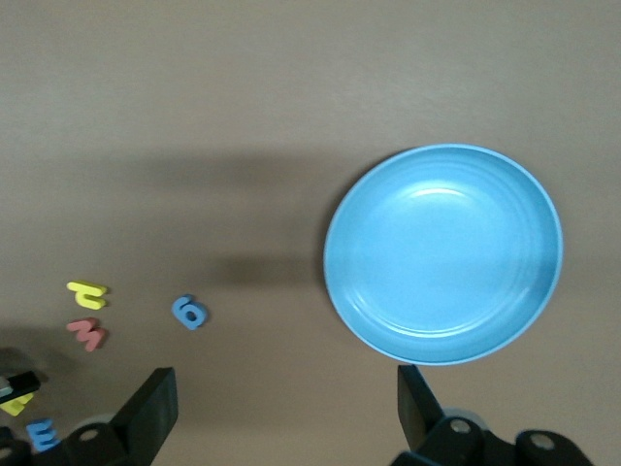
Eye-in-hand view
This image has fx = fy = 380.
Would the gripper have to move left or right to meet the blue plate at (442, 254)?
Right.
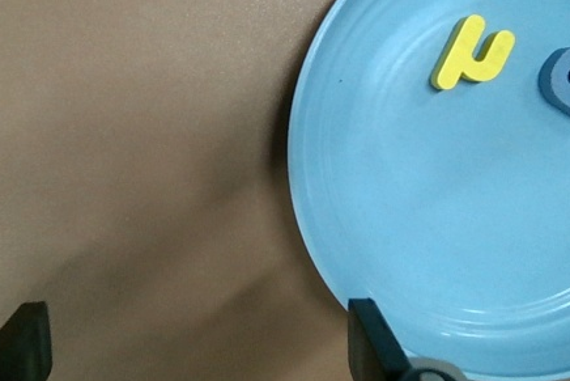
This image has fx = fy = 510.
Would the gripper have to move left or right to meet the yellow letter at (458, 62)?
Right.
